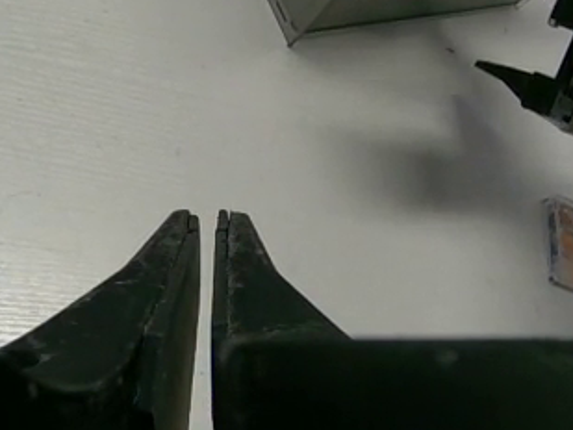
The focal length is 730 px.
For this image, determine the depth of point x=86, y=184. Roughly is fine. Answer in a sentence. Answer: I'd estimate 371 mm.
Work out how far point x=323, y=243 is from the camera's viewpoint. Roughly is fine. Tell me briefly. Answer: Roughly 430 mm from the viewpoint.
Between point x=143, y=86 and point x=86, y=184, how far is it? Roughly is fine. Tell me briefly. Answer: 73 mm
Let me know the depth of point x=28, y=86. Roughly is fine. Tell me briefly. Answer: Depth: 375 mm.
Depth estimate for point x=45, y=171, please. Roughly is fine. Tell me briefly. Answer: 363 mm from the camera.
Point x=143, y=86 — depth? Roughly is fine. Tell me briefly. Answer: Approximately 410 mm.
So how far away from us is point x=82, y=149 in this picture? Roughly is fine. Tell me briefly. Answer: About 377 mm.
